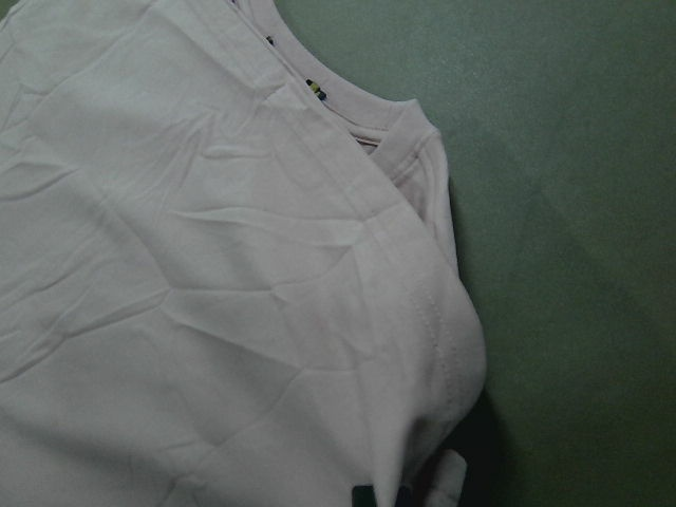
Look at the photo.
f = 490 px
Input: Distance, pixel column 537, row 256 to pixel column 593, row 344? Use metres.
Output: 0.041
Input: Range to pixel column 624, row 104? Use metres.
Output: 0.209
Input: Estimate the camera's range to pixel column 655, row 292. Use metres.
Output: 0.187
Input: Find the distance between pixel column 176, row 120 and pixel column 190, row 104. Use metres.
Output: 0.013
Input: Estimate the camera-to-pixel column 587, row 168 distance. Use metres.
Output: 0.207
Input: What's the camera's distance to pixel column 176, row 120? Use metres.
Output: 0.288
